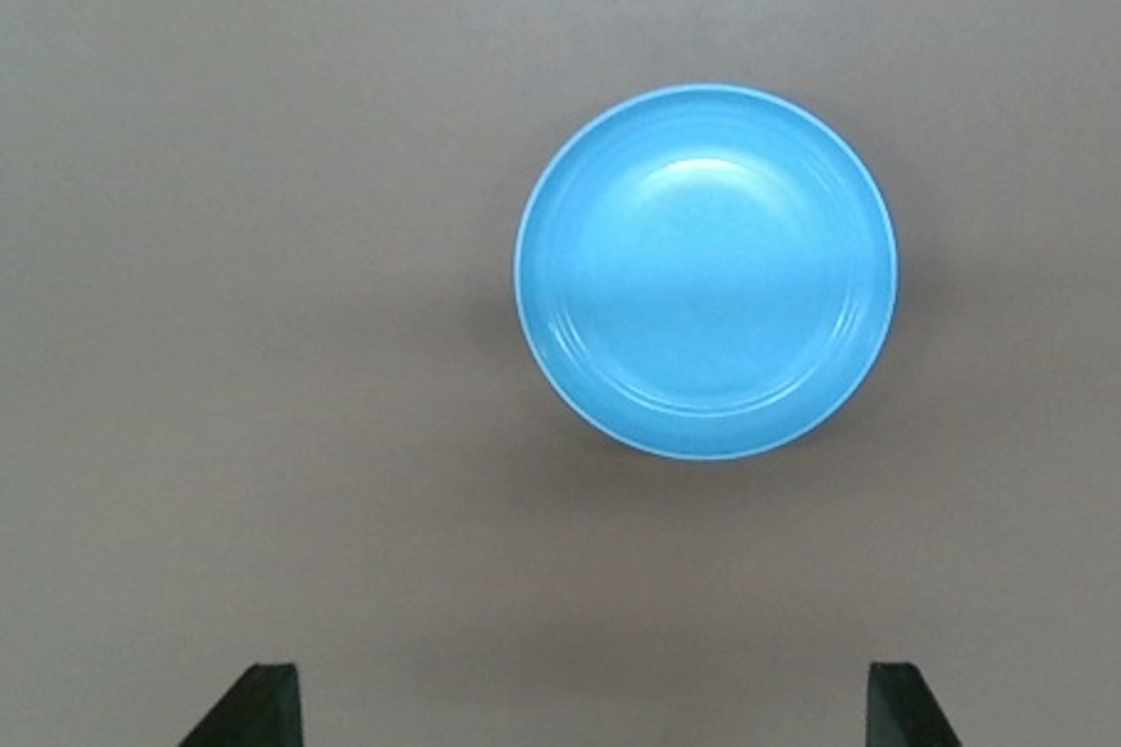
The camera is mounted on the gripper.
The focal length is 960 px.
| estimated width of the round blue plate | 19.6 cm |
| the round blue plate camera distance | 51.3 cm |
